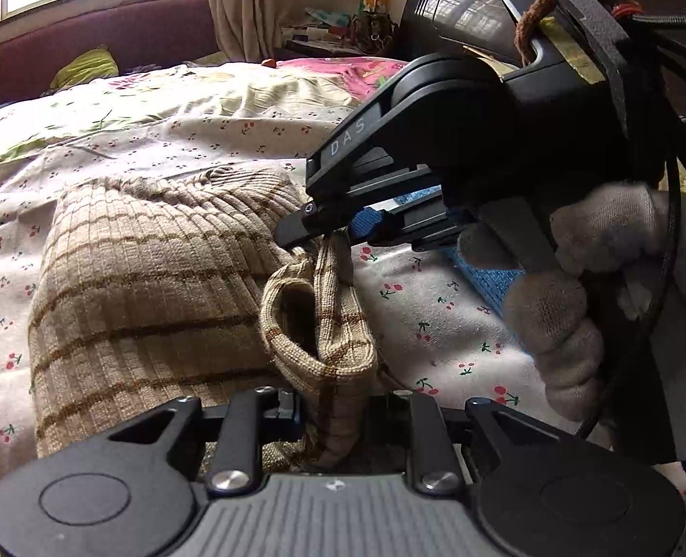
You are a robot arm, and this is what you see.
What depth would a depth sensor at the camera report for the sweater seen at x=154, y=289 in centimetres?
14.7
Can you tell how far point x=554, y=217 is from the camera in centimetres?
9.5
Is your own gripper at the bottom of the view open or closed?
It looks open, with its two jaws apart.
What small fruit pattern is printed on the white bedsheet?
Red cherries
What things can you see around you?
I can see a striped knitted garment on a bed, another black gripper held by a gloved hand, a green cushion, and a curtain.
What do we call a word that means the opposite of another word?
A word that means the opposite of another is called an antonym.
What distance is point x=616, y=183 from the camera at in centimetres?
8.1
